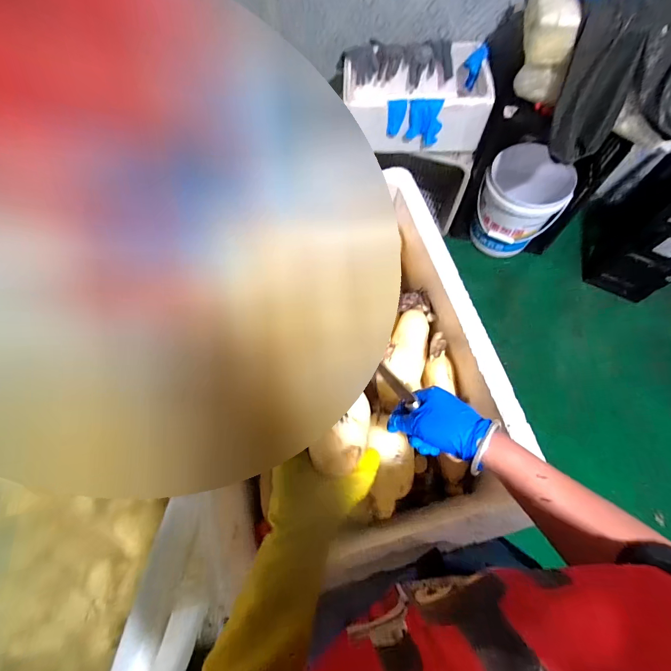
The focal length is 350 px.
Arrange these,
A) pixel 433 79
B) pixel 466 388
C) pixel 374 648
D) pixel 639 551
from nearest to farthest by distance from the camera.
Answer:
pixel 374 648
pixel 639 551
pixel 466 388
pixel 433 79

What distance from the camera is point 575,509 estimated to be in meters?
0.319

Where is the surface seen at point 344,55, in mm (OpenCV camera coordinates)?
(30, -897, 1131)

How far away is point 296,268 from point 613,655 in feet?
2.081

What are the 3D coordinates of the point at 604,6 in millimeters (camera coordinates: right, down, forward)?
(583, -712, 765)

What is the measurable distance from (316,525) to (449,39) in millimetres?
1425

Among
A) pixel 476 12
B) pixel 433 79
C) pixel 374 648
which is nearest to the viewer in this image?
pixel 374 648

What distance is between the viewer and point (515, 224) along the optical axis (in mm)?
1292

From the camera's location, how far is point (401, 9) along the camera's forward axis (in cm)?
111.2

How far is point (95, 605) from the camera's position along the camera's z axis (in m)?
0.807

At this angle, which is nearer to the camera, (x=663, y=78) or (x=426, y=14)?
(x=663, y=78)

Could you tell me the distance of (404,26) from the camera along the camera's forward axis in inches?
44.95

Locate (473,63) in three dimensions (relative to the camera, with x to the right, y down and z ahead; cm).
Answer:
(43.0, -84.5, 109.8)

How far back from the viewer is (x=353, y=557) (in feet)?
1.341

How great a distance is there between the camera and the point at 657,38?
77.7cm

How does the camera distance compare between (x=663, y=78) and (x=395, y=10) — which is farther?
(x=395, y=10)

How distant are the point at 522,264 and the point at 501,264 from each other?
8.6 centimetres

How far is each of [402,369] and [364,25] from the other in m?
1.251

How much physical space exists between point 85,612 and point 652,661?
3.508 ft

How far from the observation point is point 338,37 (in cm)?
123.4

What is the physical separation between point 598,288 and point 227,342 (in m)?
1.455

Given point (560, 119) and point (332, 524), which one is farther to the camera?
point (560, 119)

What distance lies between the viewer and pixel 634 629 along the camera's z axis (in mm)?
187
